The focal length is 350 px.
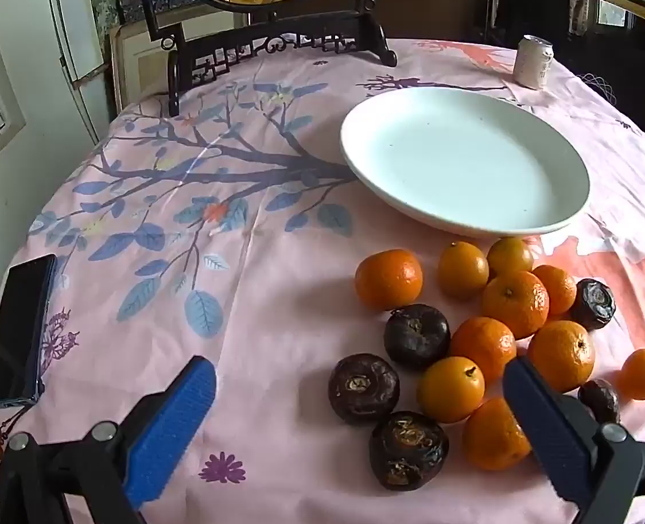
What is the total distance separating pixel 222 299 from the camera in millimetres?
247

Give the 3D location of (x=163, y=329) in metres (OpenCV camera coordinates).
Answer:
(-0.116, 0.049, 0.233)

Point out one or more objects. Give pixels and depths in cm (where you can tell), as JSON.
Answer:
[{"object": "dark phone", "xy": [20, 332]}, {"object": "white plate", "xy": [464, 159], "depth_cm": 32.8}]

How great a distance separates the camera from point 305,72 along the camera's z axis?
523 mm

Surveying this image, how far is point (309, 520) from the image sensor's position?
0.453ft

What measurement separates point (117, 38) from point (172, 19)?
27.6cm

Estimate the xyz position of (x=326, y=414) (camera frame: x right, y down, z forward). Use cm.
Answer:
(0.1, 8.8, 19.1)

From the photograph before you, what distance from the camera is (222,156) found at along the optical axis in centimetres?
37.6

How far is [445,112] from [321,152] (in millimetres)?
164

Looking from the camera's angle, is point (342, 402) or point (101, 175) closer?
point (342, 402)

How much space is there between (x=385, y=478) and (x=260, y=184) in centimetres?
27.3

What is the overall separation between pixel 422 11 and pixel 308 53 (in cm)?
69.9

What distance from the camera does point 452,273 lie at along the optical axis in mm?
220

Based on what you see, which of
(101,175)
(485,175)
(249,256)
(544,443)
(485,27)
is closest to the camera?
(544,443)

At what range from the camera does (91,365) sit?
8.50 inches

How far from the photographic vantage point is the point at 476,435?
0.150 meters

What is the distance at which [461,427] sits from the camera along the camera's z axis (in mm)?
173

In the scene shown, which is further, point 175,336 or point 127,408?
point 175,336
